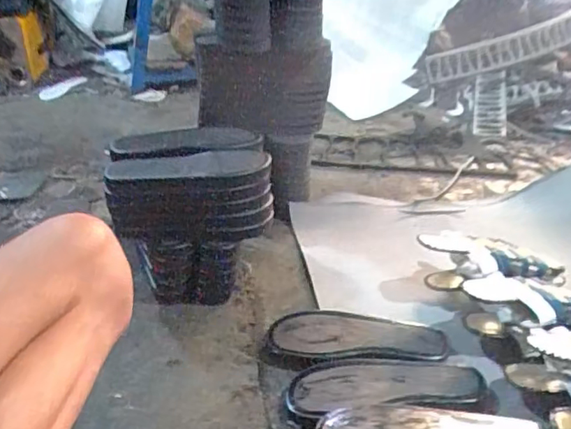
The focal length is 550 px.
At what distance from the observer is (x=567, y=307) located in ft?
2.513

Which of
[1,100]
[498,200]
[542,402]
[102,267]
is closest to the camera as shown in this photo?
[102,267]

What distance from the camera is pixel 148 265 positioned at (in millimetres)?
877

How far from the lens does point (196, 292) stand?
0.893m

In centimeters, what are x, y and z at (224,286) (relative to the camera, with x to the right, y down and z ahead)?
(-9.9, 11.6, 88.7)

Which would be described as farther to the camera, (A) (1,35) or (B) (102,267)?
(A) (1,35)

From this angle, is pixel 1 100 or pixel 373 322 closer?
pixel 373 322

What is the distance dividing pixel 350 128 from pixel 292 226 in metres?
0.669

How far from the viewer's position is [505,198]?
1.170 m

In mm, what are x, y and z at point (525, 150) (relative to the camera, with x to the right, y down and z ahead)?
(621, -165, 1415)

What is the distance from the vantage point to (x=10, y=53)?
1.986 metres

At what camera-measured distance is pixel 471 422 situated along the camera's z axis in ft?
2.024

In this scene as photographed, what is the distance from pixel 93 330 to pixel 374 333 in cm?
42.1

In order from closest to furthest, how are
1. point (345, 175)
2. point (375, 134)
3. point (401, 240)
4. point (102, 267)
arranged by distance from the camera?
point (102, 267), point (401, 240), point (345, 175), point (375, 134)

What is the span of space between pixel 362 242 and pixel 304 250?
0.371 ft

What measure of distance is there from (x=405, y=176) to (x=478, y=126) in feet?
1.226

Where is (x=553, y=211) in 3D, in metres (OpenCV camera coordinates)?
(0.544, -0.006, 1.111)

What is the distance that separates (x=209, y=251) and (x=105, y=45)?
66.93 inches

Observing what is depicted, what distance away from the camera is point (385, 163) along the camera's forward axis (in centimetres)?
138.5

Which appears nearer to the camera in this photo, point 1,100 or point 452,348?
point 452,348

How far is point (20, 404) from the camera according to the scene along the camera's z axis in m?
0.449

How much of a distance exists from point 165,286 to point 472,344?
1.575ft

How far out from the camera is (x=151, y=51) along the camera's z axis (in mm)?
2107
